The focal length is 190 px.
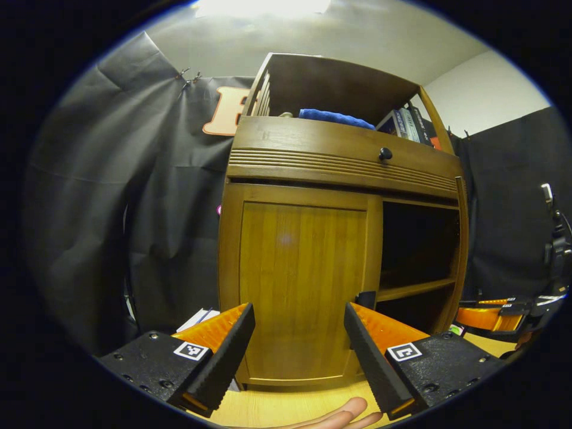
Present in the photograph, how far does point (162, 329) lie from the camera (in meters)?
0.470

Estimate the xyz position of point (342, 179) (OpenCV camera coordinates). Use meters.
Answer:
(0.092, -0.066, 0.295)

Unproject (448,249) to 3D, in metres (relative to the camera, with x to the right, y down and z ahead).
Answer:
(0.418, 0.104, 0.353)

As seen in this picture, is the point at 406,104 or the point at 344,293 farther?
the point at 406,104

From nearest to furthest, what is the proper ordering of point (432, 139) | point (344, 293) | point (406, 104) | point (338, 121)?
point (344, 293)
point (338, 121)
point (432, 139)
point (406, 104)

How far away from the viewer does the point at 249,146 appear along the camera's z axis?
11.72 inches

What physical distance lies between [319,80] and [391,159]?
478 mm

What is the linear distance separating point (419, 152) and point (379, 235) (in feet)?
0.772

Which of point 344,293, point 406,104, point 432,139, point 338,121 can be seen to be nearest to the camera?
point 344,293

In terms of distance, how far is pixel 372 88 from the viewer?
501 mm

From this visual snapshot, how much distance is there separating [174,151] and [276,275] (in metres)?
0.654

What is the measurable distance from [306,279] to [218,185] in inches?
20.97

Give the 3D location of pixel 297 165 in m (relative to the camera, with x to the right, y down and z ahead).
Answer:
(0.018, -0.088, 0.296)

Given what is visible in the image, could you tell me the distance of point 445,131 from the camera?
0.362 metres

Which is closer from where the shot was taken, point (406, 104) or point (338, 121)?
point (338, 121)

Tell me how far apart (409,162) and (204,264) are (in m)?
0.714

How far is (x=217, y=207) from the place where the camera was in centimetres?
66.0

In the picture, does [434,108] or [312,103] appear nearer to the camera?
[434,108]

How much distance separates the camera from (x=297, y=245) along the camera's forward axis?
284 millimetres

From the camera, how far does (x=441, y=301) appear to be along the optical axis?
33.2 centimetres

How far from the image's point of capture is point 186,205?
0.620 meters

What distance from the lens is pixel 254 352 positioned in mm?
254

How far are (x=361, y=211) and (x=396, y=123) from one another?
447 millimetres
